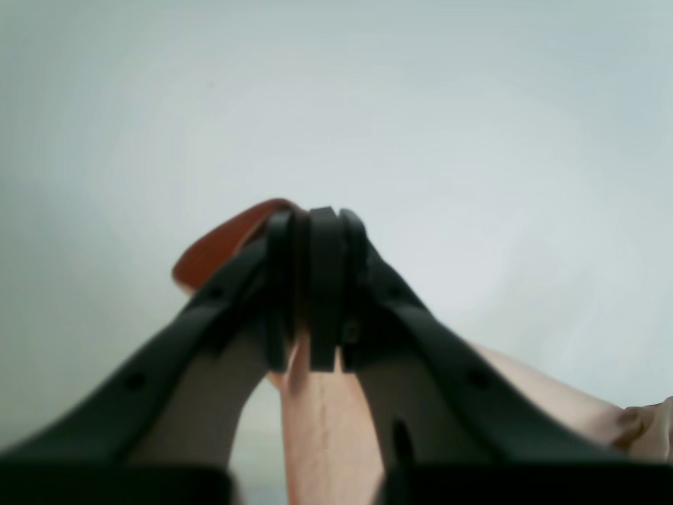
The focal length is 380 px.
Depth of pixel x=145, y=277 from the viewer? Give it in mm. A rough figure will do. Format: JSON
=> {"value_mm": 576}
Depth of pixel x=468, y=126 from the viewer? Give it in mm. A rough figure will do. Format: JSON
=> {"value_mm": 598}
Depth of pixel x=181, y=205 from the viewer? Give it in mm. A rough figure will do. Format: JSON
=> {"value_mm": 554}
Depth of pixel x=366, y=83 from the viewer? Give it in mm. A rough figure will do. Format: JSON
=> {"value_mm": 551}
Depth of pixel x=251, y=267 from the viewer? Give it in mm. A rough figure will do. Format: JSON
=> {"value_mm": 94}
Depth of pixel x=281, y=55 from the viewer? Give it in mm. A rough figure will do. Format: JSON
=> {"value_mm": 520}
